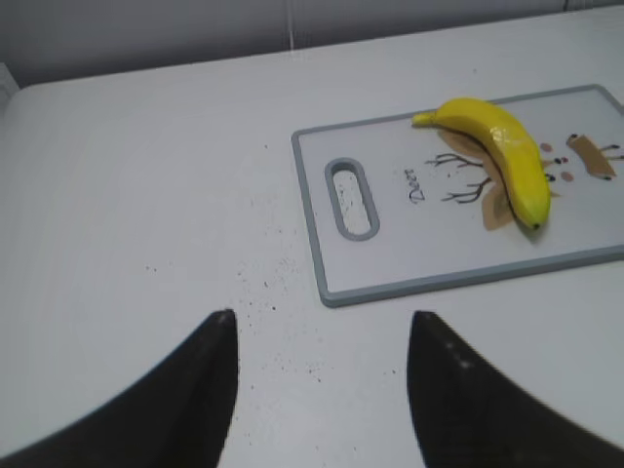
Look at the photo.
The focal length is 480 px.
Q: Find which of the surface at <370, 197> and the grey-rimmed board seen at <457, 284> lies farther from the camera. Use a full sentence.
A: In this photo, of the surface at <370, 197> and the grey-rimmed board seen at <457, 284>, the more distant one is the surface at <370, 197>.
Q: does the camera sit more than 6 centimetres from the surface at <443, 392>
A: yes
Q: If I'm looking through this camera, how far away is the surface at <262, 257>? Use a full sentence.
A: In this image, the depth of the surface at <262, 257> is roughly 43.7 centimetres.
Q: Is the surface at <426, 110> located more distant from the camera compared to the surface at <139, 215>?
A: yes
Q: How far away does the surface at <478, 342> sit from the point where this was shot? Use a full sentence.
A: From where the picture was taken, the surface at <478, 342> is about 37.0 centimetres away.
